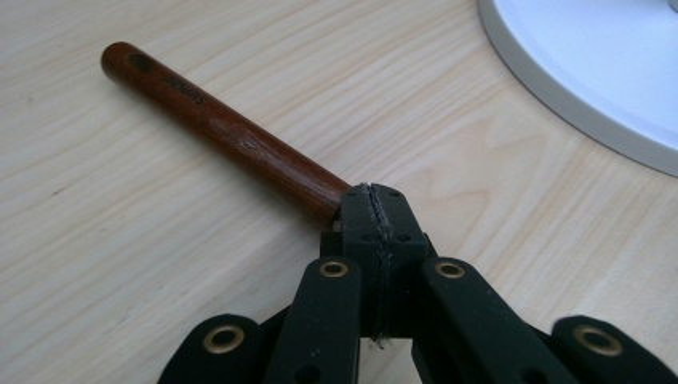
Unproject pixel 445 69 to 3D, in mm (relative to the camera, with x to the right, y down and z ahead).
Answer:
(51, -59, 167)

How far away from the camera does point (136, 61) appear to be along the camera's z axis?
0.465ft

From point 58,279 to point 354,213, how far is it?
106mm

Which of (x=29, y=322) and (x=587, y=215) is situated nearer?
(x=29, y=322)

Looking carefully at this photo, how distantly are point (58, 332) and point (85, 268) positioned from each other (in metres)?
0.021

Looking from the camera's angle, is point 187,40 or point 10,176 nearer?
point 10,176

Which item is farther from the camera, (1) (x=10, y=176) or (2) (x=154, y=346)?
(1) (x=10, y=176)

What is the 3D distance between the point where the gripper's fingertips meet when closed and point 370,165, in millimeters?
33

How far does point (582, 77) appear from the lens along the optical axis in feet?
0.514

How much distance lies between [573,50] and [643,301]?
0.381ft

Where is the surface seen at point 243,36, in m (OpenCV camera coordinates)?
(-0.048, -0.079, 0.176)

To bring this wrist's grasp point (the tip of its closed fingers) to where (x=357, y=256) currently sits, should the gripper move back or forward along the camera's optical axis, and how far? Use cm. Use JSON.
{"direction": "back", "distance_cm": 3.7}

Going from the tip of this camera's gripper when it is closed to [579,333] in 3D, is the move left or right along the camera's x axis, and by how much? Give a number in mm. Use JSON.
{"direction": "right", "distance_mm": 30}

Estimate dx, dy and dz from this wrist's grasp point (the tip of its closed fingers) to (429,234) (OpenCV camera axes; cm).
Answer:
(2.4, 0.8, 1.5)

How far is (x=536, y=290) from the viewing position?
120 mm

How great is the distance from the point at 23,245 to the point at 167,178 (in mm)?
52

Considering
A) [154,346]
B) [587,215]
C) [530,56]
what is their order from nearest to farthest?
1. [154,346]
2. [587,215]
3. [530,56]

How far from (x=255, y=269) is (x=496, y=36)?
161 mm

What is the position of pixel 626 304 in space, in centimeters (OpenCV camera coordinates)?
(9.9, 3.9, 11.8)

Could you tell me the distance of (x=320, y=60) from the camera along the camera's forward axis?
16.8 cm

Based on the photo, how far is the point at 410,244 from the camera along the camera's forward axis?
0.251 feet

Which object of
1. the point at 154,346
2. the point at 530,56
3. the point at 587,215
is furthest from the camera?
the point at 530,56

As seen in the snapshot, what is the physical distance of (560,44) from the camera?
0.168m

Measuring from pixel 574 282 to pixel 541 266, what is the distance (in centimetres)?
1.2

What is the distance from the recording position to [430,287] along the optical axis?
0.218 ft

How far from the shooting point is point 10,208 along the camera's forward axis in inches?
5.03

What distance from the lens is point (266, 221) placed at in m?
0.129
